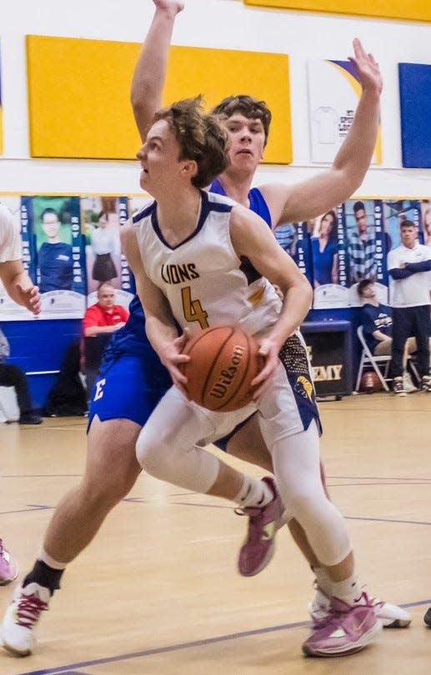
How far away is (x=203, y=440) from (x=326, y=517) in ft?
1.52

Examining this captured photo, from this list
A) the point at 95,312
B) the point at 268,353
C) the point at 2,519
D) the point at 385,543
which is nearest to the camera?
the point at 268,353

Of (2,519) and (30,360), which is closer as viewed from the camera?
(2,519)

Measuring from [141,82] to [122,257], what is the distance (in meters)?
8.62

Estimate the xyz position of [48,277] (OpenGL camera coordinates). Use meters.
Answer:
(-1.73, 0.62, -11.98)

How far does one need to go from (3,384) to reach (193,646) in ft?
26.5

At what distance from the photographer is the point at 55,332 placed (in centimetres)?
1199

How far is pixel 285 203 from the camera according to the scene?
3.64 metres

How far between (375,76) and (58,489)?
3.76 m

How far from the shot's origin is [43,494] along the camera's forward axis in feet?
21.0

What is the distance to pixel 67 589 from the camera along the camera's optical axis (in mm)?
4062

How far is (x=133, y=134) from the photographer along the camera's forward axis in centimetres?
1245

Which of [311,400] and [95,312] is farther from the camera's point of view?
[95,312]

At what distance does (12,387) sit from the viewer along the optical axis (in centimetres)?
1148

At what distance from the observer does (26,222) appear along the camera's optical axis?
11.8 metres

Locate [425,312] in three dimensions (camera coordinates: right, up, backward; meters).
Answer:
(2.40, 0.28, -13.16)

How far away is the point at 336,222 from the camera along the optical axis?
13617 mm

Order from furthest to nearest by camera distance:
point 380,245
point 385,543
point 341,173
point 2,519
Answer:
point 380,245
point 2,519
point 385,543
point 341,173

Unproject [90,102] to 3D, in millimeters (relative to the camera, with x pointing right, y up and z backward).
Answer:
(-1325, 2495, -12227)

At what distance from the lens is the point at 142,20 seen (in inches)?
495

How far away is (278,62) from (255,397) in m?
10.9

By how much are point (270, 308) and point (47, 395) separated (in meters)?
8.81

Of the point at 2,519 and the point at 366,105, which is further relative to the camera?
the point at 2,519
